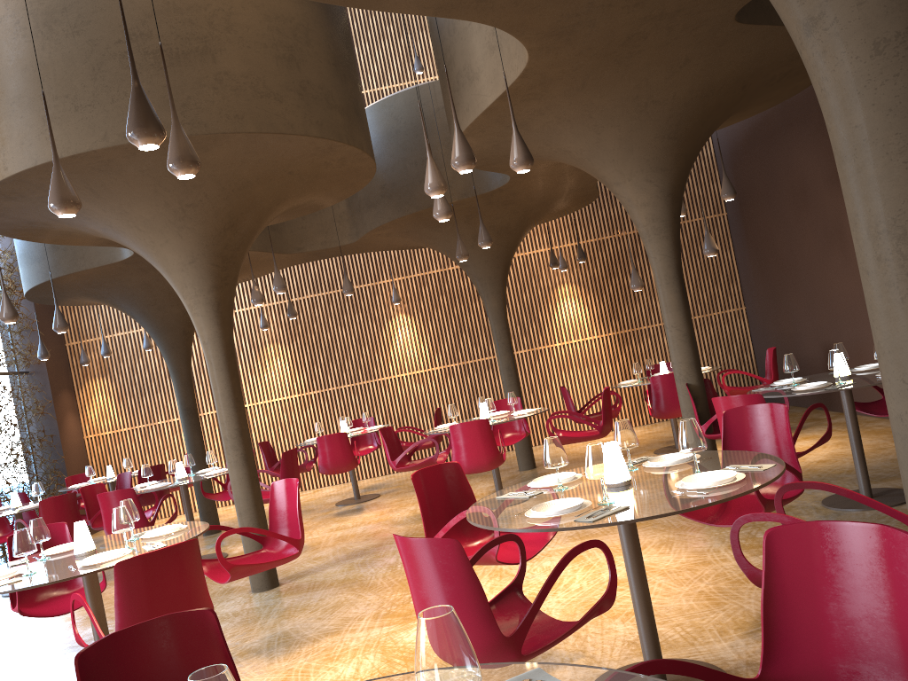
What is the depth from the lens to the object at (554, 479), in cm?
466.2
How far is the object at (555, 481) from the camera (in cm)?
466.2
